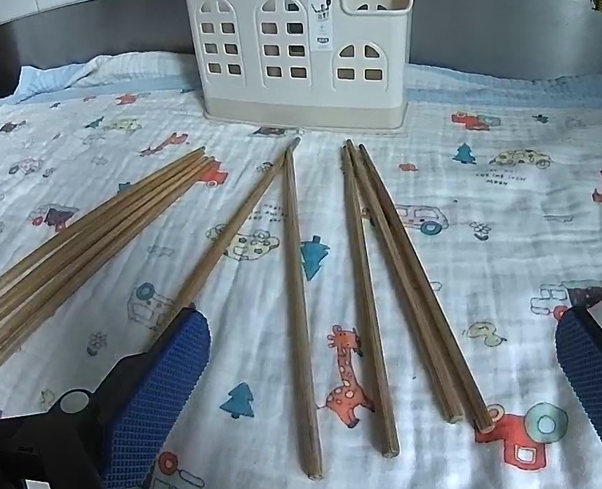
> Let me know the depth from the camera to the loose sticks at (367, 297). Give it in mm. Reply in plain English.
The loose sticks at (367, 297) appears at a camera distance of 226mm.
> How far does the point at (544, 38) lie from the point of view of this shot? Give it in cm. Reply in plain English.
The point at (544, 38) lies at roughly 38.6cm from the camera.
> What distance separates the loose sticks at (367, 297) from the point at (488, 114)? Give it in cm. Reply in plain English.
The vector from the loose sticks at (367, 297) to the point at (488, 114) has a length of 24.5cm.
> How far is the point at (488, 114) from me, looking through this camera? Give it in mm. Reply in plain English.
The point at (488, 114) lies at roughly 363mm from the camera.
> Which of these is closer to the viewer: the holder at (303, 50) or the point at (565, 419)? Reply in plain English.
In the depth comparison of the holder at (303, 50) and the point at (565, 419), the closer one is the point at (565, 419).
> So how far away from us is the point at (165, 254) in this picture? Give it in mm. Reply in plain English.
The point at (165, 254) has a depth from the camera of 272mm.
